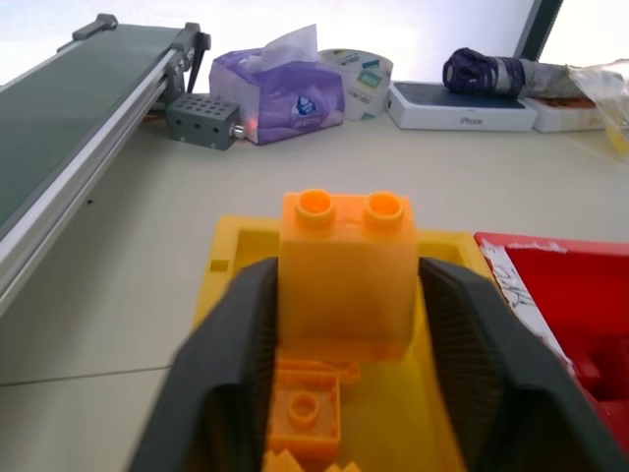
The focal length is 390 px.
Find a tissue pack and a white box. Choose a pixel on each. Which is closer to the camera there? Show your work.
Tissue pack: pixel (287, 93), depth ≈ 39.3 cm
White box: pixel (418, 105), depth ≈ 45.7 cm
Compare the depths: 39.3 < 45.7
Closer: tissue pack
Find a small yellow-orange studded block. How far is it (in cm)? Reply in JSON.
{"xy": [348, 246], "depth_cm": 9.1}
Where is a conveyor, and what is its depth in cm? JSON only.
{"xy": [147, 59], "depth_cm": 36.2}
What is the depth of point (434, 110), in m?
0.462
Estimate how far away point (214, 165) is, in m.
0.362
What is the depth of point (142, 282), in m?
0.242
